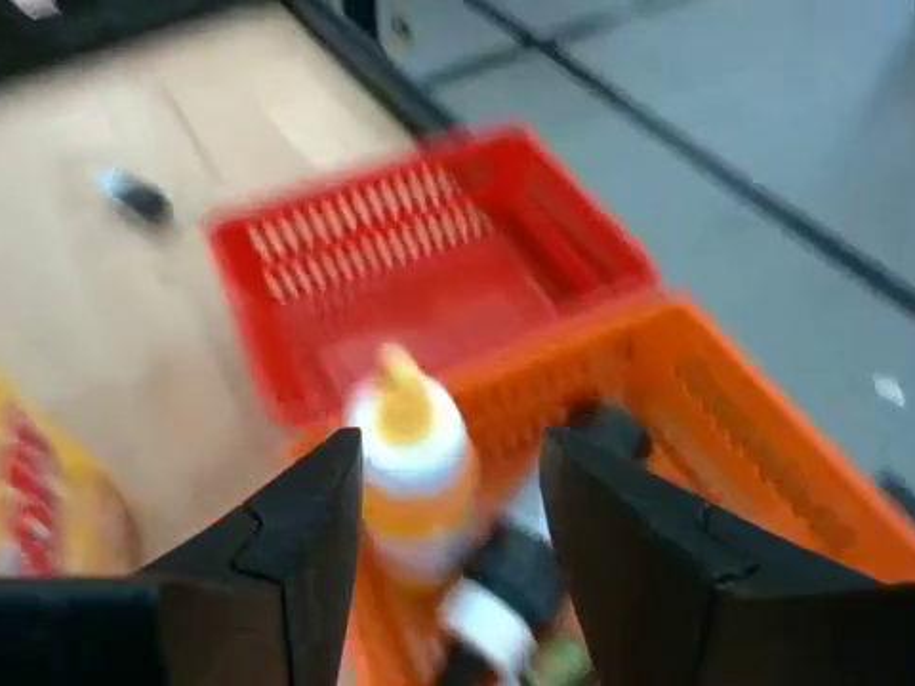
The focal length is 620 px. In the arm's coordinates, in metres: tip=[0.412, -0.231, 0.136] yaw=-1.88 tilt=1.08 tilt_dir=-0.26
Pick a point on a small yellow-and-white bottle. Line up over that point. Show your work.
Small yellow-and-white bottle: at (406, 458)
Where the gripper would land: (454, 626)
Error right in the picture ≈ -0.009 m
Error up in the picture ≈ 0.016 m
Picture right, in the arm's axes = (cos(yaw), sin(yaw)) = (cos(-1.88), sin(-1.88)) = (-0.304, -0.953)
Picture up, in the arm's axes = (-sin(yaw), cos(yaw)) = (0.953, -0.304)
Move = error right × picture right + error up × picture up = -0.009 × (-0.304, -0.953) + 0.016 × (0.953, -0.304) = (0.018, 0.004) m
New position = tip + move = (0.412, -0.231) + (0.018, 0.004) = (0.430, -0.227) m
Length of the move = √(0.018² + 0.004²) = 0.018 m
Lined up before moving (within 0.02 m)? 0.018 < 0.02, so yes
